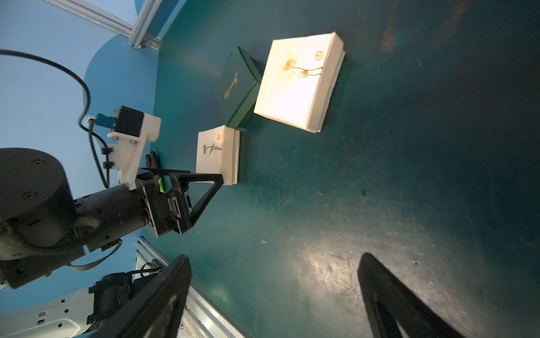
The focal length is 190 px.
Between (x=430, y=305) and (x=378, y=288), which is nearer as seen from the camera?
(x=378, y=288)

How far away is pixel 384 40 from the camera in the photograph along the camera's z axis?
0.177m

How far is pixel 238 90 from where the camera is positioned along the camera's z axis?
27.6 centimetres

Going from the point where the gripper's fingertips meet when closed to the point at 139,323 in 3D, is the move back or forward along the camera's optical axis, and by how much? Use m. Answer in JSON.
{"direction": "back", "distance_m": 0.032}

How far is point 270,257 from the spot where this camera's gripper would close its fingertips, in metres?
0.168

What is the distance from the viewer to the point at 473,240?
0.128 metres

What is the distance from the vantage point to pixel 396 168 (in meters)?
0.162

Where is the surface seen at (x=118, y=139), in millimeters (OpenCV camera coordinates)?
(-185, -27, 232)

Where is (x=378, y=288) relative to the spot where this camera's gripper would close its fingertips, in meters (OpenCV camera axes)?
(0.045, -0.002, -0.016)

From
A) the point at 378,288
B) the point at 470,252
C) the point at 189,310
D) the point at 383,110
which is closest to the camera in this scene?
the point at 378,288

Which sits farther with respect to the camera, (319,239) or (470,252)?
(319,239)

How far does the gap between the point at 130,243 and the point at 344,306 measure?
0.778m

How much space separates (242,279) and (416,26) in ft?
1.125

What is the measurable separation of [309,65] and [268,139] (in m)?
0.109

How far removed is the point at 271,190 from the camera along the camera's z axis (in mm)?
260

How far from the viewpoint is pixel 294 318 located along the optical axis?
21.7cm

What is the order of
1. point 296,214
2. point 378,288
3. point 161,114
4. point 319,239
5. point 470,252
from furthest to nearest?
point 161,114 → point 296,214 → point 319,239 → point 470,252 → point 378,288

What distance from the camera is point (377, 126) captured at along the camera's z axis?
0.575 ft

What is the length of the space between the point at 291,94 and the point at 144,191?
0.200 m

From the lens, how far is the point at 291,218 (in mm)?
233

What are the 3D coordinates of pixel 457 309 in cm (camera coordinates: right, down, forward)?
(13.0, 9.4, 13.0)

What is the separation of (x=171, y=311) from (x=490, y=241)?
191 millimetres

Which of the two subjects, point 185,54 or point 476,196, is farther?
point 185,54

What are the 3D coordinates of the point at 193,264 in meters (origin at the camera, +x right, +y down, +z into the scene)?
(-0.156, 0.195, 0.392)

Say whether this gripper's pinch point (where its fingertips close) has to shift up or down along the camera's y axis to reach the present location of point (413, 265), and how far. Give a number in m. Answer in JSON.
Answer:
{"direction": "down", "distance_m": 0.024}

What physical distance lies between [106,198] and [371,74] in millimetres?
309

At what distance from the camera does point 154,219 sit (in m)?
0.225
